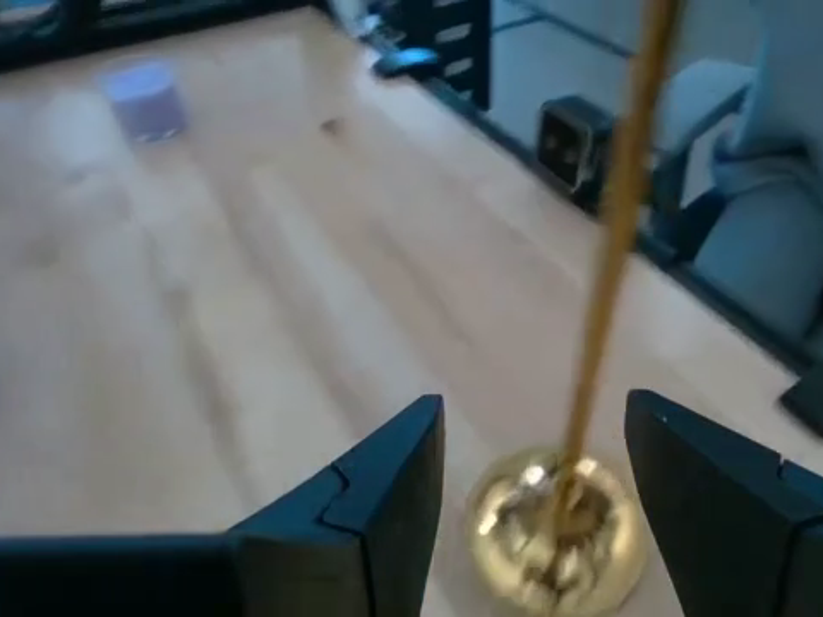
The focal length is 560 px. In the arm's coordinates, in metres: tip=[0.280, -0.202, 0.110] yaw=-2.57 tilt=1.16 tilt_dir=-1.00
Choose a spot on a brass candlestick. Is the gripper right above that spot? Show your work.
Brass candlestick: pixel (556, 530)
Spot straight below the gripper: (507, 616)
Error right in the image ≈ 0.017 m
Error up in the image ≈ 0.023 m
Image right, in the arm's axes = (cos(yaw), sin(yaw)) = (cos(-2.57), sin(-2.57)) = (-0.841, -0.541)
Image up, in the arm's axes = (-sin(yaw), cos(yaw)) = (0.541, -0.841)
Move = error right × image right + error up × image up = 0.017 × (-0.841, -0.541) + 0.023 × (0.541, -0.841) = (-0.002, -0.029) m
Target = tip + move = (0.280, -0.202) + (-0.002, -0.029) = (0.278, -0.231) m
Length of the move = √((-0.002)² + (-0.029)²) = 0.029 m
Lined up (within 0.02 m)? 0.029 ≥ 0.02, so no
